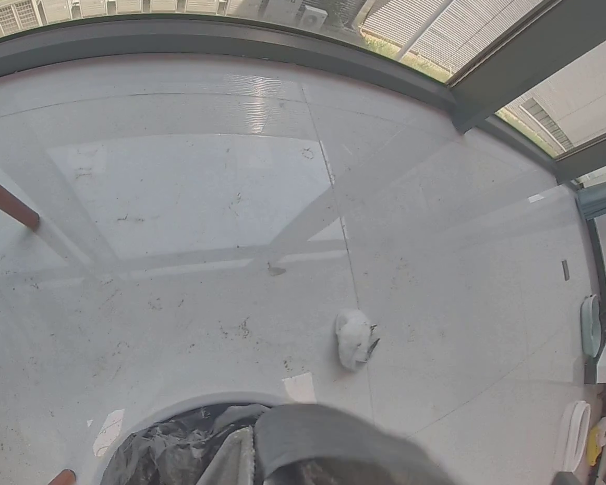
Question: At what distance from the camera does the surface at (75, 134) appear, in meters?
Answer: 0.37 m

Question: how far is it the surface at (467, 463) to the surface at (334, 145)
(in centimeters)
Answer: 86 cm

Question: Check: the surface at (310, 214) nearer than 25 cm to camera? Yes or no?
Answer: No

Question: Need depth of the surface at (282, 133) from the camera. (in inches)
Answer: 21 in

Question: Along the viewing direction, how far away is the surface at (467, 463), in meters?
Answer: 0.53 m

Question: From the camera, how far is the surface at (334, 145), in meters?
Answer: 0.59 m

